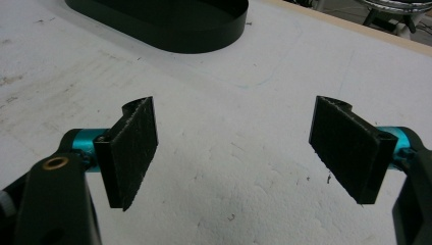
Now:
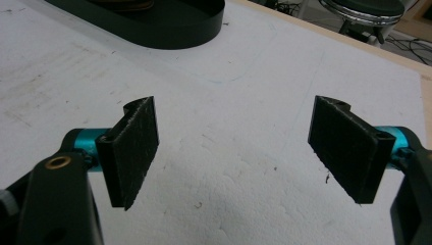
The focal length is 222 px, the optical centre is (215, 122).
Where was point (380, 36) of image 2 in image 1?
[411, 24]
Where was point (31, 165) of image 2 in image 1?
hidden
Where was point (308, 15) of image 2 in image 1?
[329, 4]
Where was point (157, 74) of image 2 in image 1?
[183, 79]
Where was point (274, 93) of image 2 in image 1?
[303, 97]
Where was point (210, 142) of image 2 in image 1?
[239, 151]
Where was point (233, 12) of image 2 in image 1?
[256, 10]
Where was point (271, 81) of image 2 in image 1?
[299, 84]
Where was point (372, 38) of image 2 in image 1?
[400, 25]
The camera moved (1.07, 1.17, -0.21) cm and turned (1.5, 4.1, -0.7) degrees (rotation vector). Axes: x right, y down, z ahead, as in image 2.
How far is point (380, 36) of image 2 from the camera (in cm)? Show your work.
Match in image 1: (411, 24)
Lens distortion: small
Corrected for the turn = (411, 24) rotated by (-1.5, -4.1, 0.7) degrees = (384, 38)
Shift in x = 384 - 380 = 4 px, too small to triangulate
Estimated depth ≈ 103.6 cm
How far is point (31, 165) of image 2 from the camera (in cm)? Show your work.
Match in image 1: hidden, so can't triangulate
Estimated depth ≈ 15.4 cm
